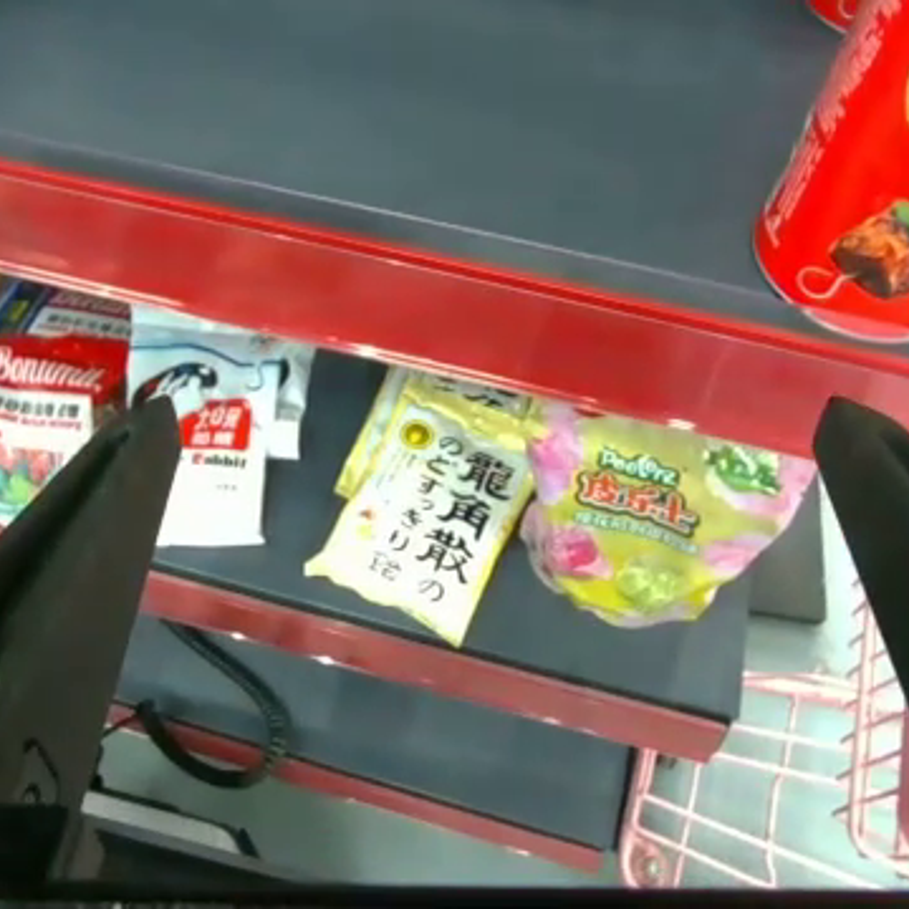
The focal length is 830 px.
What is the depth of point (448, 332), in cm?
26.3
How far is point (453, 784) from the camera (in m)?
0.936
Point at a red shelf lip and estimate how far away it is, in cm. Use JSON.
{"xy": [642, 357], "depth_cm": 25.4}
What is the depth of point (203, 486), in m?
0.643
